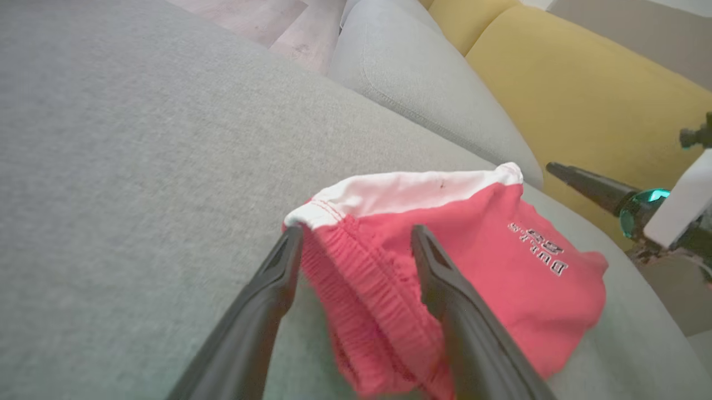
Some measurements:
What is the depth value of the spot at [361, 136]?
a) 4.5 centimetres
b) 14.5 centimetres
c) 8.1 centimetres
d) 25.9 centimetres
d)

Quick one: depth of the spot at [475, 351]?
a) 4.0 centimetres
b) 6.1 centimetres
b)

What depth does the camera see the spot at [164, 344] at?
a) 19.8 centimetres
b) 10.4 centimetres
b)

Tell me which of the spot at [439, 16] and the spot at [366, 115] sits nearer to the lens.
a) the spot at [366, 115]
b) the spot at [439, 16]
a)

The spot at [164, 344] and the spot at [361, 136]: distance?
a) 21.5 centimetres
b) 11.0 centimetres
a)

